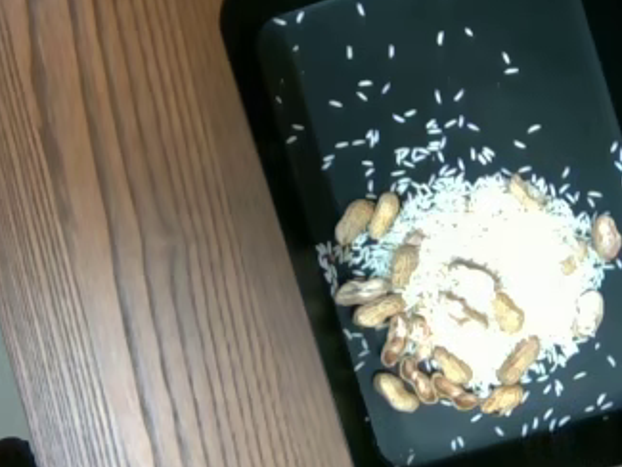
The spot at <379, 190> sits 12.7 in from the camera.
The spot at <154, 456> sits 13.4 in from the camera.
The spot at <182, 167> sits 13.3 in from the camera.
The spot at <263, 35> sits 13.0 in from the camera.
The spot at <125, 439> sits 13.5 in from the camera.
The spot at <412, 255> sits 12.4 in from the camera.
